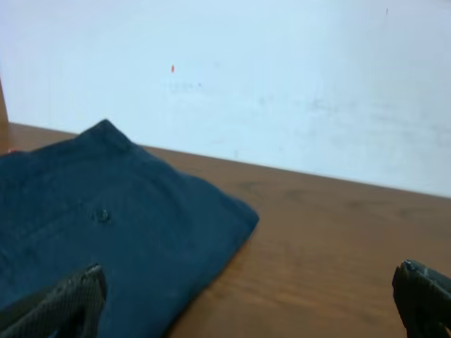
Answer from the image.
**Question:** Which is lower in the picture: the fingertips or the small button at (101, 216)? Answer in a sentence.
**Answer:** The fingertips are lower in the picture.

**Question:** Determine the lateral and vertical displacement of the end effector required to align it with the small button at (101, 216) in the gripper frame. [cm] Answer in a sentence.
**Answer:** To center the small button at (101, 216) on the tool axis, the gripper moves 14.1 centimeters left and 9.5 centimeters down.

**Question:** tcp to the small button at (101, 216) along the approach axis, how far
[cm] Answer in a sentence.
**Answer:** In the pointing direction, the distance still to close between the jaws and the small button at (101, 216) is 16.9 centimeters.

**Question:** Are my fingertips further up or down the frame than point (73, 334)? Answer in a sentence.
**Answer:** The fingertips are further up in the frame.

